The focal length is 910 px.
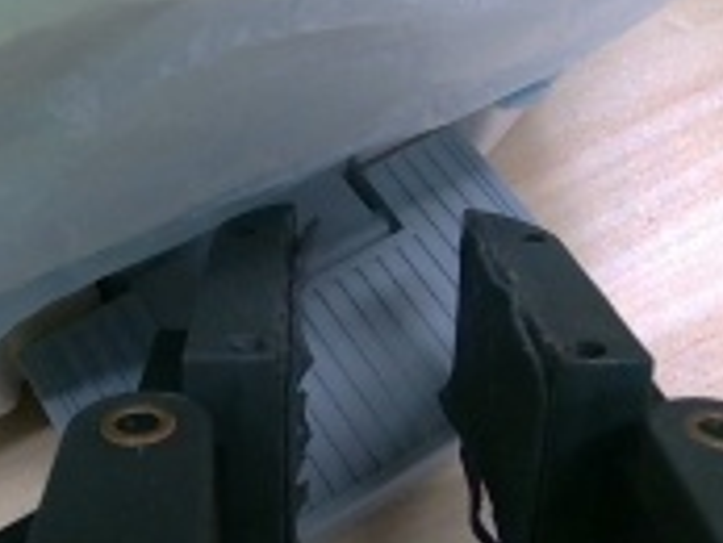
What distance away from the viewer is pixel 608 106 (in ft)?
0.516

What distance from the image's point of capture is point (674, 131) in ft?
0.506

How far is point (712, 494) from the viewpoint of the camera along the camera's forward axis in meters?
0.062

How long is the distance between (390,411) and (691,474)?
3.9 cm

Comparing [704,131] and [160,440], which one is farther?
[704,131]

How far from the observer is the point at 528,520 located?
7.6 centimetres

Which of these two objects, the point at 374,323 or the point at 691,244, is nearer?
the point at 374,323

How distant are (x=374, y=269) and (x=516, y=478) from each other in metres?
0.033

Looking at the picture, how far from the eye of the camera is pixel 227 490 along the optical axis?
74 mm

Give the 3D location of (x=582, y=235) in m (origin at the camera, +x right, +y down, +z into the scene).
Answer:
(0.033, -0.005, 0.141)

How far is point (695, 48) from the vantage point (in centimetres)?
16.6

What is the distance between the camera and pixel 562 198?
14.5 centimetres

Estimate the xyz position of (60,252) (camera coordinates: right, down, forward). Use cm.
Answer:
(-2.5, -0.2, 7.4)

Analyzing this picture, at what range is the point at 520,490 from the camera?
0.256ft

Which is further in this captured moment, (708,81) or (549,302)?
(708,81)

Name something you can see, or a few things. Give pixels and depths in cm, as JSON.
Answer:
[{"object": "ribbed grey pedal", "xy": [369, 327], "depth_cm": 10.1}]

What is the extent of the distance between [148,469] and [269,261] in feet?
0.096

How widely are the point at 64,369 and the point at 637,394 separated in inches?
2.27
